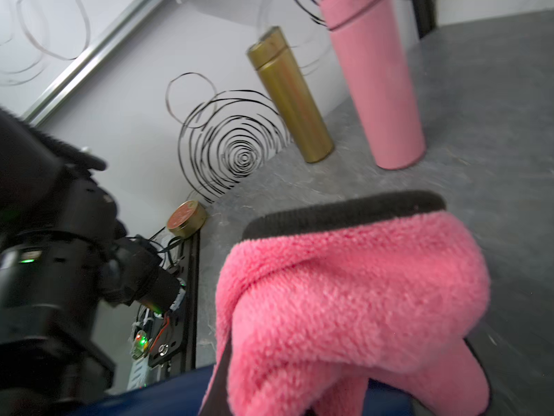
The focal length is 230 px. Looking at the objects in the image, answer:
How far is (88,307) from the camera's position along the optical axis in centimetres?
12.7

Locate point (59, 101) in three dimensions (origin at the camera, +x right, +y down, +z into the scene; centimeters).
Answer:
(-46.6, -21.3, 45.6)

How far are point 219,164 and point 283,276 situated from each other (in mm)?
613

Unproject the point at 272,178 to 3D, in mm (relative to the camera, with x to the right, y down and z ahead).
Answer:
(-13, -62, 525)

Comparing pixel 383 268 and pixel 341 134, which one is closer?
pixel 383 268

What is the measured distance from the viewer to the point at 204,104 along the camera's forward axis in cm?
56.3

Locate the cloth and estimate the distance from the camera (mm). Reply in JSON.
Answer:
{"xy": [345, 288], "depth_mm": 60}

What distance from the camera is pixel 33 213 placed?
132 mm

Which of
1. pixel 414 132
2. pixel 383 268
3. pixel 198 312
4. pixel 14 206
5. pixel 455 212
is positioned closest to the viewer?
pixel 383 268

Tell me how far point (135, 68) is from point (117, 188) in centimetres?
28.6

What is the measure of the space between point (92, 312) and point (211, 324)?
0.764 feet

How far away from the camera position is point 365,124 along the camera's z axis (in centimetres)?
32.4

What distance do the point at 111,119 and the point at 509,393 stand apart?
71.7cm

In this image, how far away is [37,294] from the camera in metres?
0.109

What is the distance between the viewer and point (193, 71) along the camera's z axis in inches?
20.71

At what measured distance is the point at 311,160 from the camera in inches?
18.52

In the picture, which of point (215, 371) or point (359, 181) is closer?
point (215, 371)

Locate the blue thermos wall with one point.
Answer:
(165, 396)

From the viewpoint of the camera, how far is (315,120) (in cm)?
42.9
